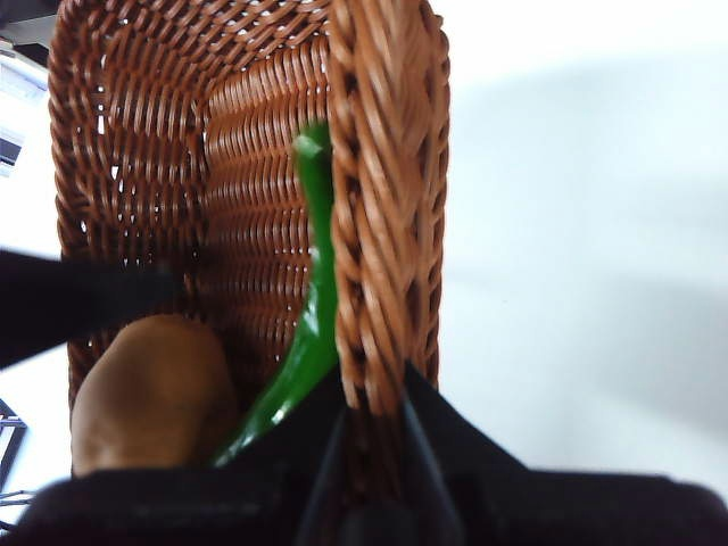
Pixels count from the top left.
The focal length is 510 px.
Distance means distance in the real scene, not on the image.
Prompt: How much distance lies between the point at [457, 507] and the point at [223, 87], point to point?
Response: 0.219 meters

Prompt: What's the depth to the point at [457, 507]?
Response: 0.071 meters

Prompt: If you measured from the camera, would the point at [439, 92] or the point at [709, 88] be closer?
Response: The point at [439, 92]

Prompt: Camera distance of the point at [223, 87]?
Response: 0.237 meters

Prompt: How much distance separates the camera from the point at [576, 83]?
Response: 0.333 meters

